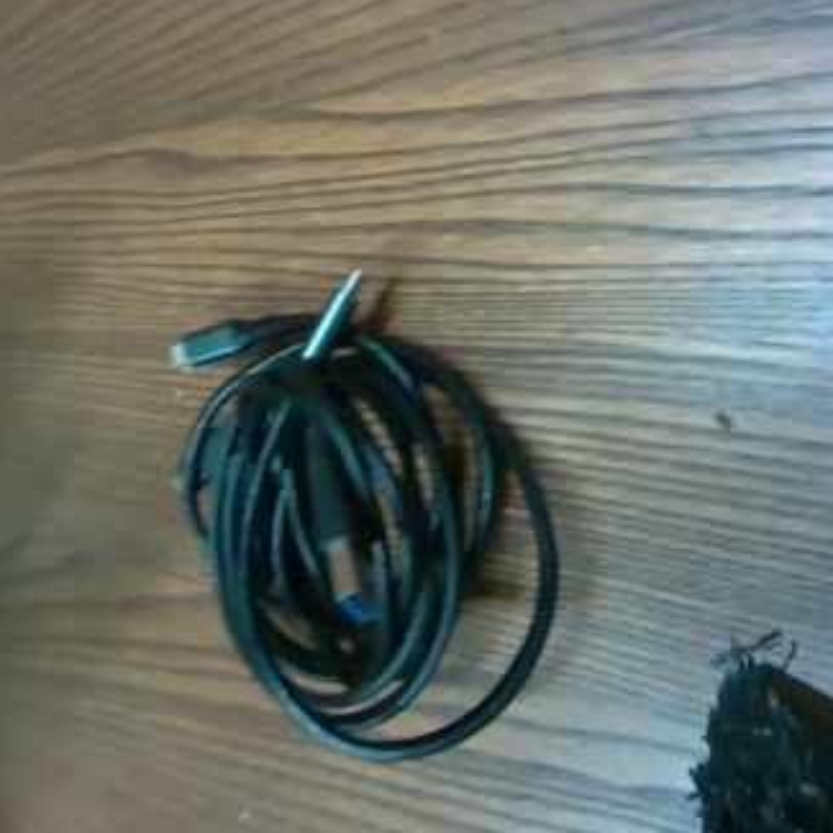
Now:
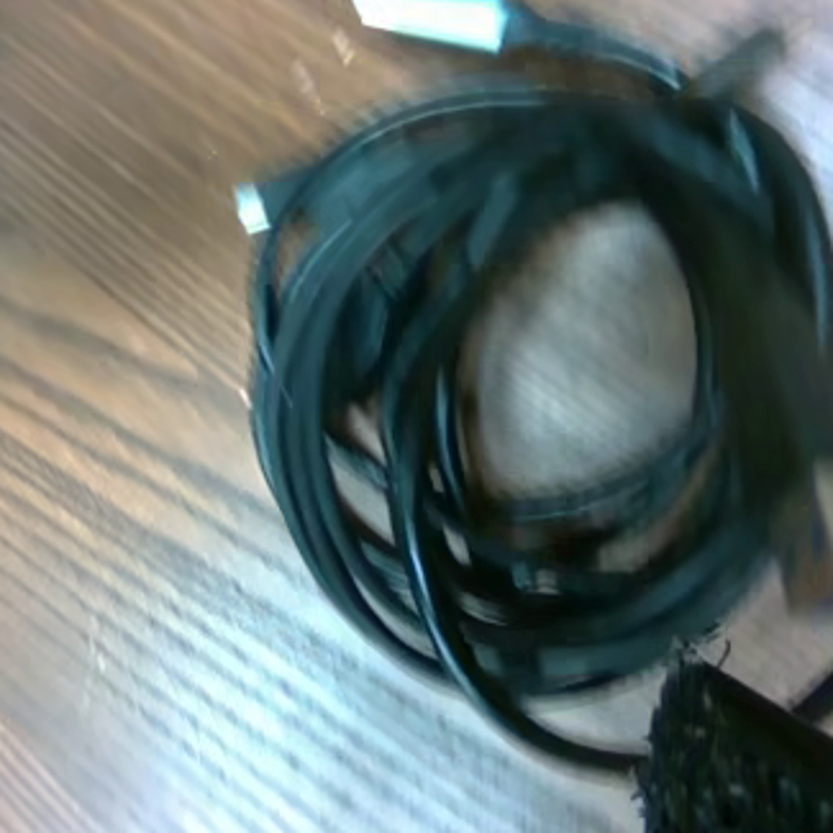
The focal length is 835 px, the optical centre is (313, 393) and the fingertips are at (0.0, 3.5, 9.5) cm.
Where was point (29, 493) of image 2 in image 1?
[163, 718]
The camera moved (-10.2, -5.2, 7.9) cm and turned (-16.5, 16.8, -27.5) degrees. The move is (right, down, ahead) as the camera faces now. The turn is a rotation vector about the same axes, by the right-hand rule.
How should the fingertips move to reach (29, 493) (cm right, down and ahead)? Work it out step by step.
Match in image 1: (163, 718)
Lens distortion: small
With the camera's turn undone = (163, 718) rotated by (16.5, -16.8, 27.5) degrees = (-178, 321)
Parallax in x = -178 − 29 = -207 px
Pixels from centre = -178 − 313 = -491 px
Depth = (focal length × move right − pixels from centre × move ahead) ÷ parallax = (835 × (-10.2) − (-491) × 7.9) ÷ (-207) = (-8517 − (-3878.9)) ÷ (-207) = -4638.1 ÷ (-207) = 22.4 cm
Right of the camera = (x − centre x) × depth ÷ focal length = (29 − 313) × 22.4 ÷ 835 = -7.6 cm
Down from the camera = (y − centre y) × depth ÷ focal length = (493 − 393) × 22.4 ÷ 835 = 2.7 cm
From the fingertips = (right, down, depth) − fingertips = (-7.6, 2.7, 22.4) − (0.0, 3.5, 9.5) = (-7.6, -0.8, 12.9) cm
Between the fingers? no
